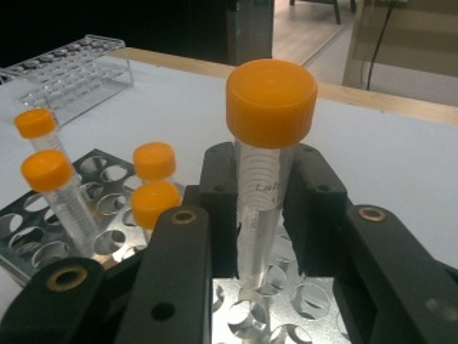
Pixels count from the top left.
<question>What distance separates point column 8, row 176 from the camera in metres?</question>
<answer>Around 0.36 m.</answer>
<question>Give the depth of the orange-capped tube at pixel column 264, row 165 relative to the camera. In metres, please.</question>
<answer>Roughly 0.08 m from the viewpoint.</answer>
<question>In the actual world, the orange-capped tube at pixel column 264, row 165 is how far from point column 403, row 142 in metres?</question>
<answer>Roughly 0.36 m in a straight line.</answer>
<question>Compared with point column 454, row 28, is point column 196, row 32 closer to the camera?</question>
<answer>No</answer>
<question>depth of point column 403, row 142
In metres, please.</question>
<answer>Close to 0.37 m.</answer>
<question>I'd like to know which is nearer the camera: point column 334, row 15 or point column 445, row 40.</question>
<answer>The closer one is point column 445, row 40.</answer>
